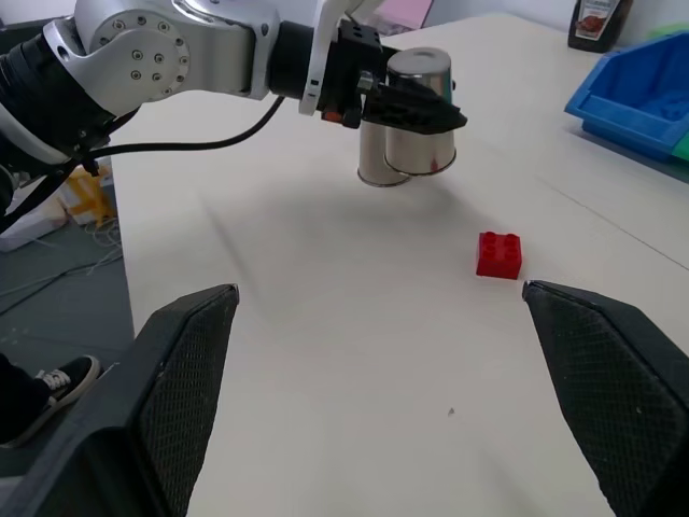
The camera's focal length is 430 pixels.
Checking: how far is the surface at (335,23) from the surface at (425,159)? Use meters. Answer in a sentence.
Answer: The 3D distance between the surface at (335,23) and the surface at (425,159) comes to 0.120 m.
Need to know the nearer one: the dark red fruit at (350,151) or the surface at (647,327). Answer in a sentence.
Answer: No dark red fruit in view, so I can't say.
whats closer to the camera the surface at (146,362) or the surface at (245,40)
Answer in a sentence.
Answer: Of the surface at (245,40) and the surface at (146,362), the one nearer the lens is the surface at (146,362).
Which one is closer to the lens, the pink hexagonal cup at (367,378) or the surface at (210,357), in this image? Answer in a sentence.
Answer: I don't see any pink hexagonal cup in this image.
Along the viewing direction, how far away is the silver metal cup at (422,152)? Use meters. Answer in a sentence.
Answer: The distance between the lens and the silver metal cup at (422,152) is 0.322 m.
